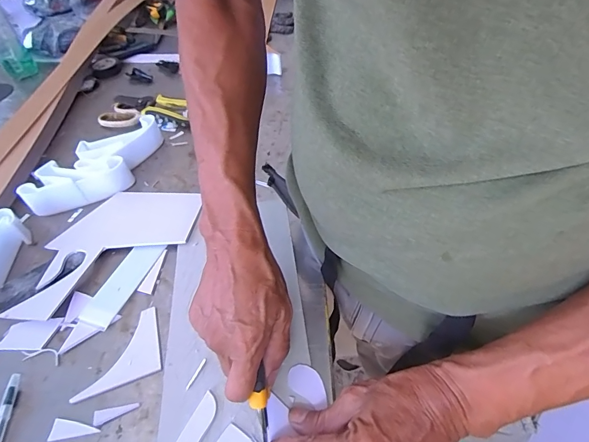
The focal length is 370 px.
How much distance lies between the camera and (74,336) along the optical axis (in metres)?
0.388

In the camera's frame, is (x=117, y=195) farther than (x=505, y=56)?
Yes

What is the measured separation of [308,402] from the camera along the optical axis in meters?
0.325

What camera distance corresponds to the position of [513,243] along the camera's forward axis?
0.214 m

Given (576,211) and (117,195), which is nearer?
(576,211)

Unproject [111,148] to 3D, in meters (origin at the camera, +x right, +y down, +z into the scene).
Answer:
(-0.267, -0.106, 0.545)

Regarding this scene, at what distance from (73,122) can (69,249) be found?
33.6 centimetres

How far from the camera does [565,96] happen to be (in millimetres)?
160

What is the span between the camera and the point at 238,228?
30.8cm

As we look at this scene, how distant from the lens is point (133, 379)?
0.355 meters

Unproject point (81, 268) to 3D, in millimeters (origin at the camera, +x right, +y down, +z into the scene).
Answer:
(-246, 55, 432)

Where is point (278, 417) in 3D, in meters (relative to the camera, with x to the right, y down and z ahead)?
(-0.014, 0.167, 0.316)

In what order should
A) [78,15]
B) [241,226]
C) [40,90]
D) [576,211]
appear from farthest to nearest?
[78,15]
[40,90]
[241,226]
[576,211]

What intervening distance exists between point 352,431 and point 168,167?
0.452m

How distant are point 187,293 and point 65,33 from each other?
2.589ft

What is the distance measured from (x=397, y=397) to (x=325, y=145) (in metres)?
0.181

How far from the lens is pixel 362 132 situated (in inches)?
8.97

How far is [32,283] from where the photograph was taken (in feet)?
1.405

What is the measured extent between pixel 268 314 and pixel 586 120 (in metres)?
0.232

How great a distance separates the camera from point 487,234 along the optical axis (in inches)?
8.36

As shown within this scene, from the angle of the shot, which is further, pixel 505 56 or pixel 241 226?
pixel 241 226

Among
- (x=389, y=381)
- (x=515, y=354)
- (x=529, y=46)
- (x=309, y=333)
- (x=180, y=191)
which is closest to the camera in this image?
(x=529, y=46)

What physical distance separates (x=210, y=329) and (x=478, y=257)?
0.202 m
